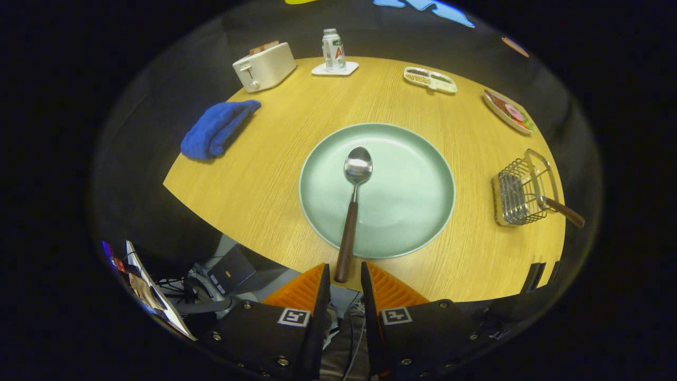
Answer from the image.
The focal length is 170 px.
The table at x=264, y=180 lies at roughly 27.6 cm from the camera.
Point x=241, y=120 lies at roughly 30.9 cm from the camera.
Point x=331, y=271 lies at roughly 20.6 cm from the camera.
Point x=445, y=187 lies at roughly 21.4 cm from the camera.
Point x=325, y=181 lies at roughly 24.4 cm from the camera.
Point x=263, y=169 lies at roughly 28.6 cm from the camera.
